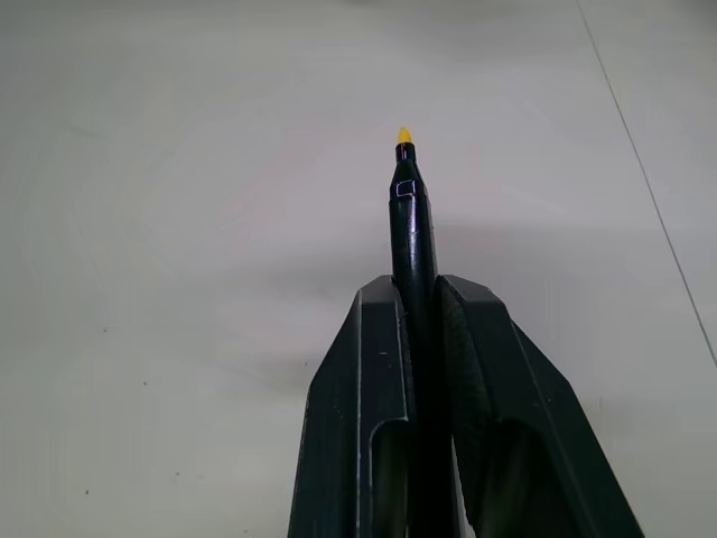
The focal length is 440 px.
How far back from the lens is pixel 402,359? -> 6.6 centimetres
Tell me the distance between the camera and pixel 558,411. -> 6.0 centimetres
Which has more distance from the camera: pixel 192,368 or pixel 473,368? -> Pixel 192,368
For pixel 641,138 and pixel 152,377, whose distance to the camera is larger? -> Pixel 641,138
What depth would a depth sensor at the camera report for pixel 455,400? -> 7.3 centimetres
Let me check the distance from pixel 192,368 to pixel 455,400. -> 11.9 centimetres
how far away is pixel 558,411 from pixel 152,377 -> 14.2 centimetres
